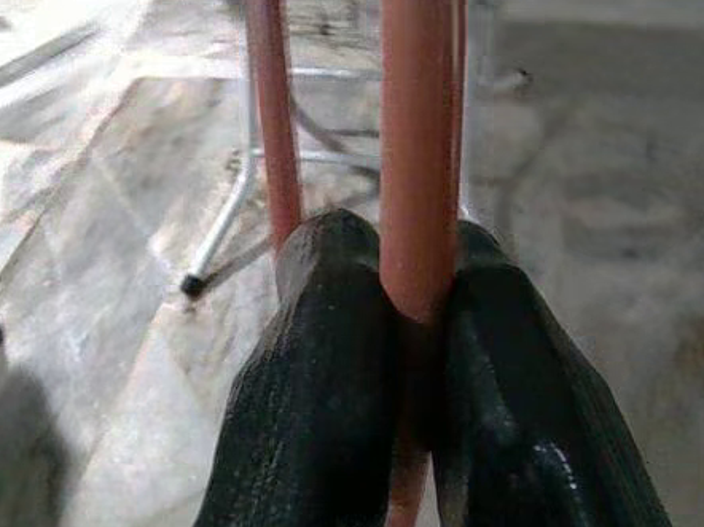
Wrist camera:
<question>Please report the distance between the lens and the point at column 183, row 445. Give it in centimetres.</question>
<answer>about 86.8cm</answer>
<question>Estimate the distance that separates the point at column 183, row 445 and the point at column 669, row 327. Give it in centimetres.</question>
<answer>about 68.5cm</answer>
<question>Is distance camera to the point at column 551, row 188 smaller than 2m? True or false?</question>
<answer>true</answer>
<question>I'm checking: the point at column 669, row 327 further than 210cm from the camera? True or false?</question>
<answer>false</answer>
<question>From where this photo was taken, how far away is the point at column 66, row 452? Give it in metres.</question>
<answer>about 0.876m</answer>
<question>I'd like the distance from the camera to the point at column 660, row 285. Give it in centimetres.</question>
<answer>about 94.4cm</answer>
